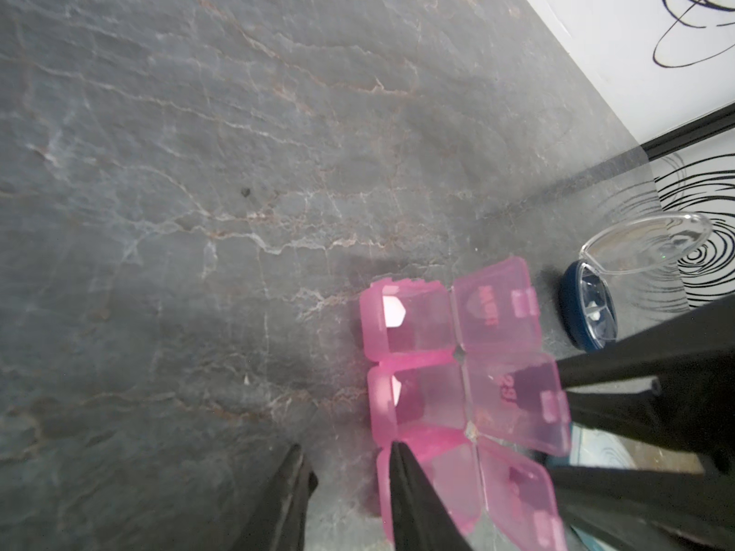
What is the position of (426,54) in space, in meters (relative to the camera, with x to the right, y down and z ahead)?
(0.039, -0.139, 0.213)

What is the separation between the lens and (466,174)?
0.691 feet

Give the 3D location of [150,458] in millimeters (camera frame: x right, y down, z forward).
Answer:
(-58, 46, 78)

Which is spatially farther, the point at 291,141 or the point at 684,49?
the point at 684,49

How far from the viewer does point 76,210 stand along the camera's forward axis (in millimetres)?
79

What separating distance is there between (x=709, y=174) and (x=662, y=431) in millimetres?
761

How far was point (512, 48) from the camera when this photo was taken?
31.9cm

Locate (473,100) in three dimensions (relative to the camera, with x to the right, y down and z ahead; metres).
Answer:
(0.079, -0.123, 0.240)

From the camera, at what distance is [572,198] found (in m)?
0.329

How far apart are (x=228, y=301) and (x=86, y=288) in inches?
1.45

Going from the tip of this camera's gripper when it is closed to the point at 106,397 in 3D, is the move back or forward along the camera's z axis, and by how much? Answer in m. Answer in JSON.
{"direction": "back", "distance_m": 0.020}

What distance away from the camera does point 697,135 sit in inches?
24.74

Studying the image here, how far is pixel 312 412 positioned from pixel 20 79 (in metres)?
0.125

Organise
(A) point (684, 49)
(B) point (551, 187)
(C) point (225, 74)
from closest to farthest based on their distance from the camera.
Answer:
(C) point (225, 74) < (B) point (551, 187) < (A) point (684, 49)

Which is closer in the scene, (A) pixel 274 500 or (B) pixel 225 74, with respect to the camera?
(A) pixel 274 500

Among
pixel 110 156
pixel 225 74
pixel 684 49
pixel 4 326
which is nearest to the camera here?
pixel 4 326

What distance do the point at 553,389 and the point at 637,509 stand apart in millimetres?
31

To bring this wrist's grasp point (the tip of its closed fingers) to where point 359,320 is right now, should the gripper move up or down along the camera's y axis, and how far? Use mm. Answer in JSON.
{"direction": "up", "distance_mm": 34}

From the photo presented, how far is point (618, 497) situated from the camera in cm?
8.7

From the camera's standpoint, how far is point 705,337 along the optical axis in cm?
10.2

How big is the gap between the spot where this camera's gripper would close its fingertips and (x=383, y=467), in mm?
31

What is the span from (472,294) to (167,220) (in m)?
0.109

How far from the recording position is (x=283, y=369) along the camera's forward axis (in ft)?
0.345

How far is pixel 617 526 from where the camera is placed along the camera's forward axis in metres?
0.098

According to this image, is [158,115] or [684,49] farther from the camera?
[684,49]

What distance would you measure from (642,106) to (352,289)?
0.729m

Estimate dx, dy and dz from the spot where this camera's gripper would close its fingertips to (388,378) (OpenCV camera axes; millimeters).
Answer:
(14, -17, 16)
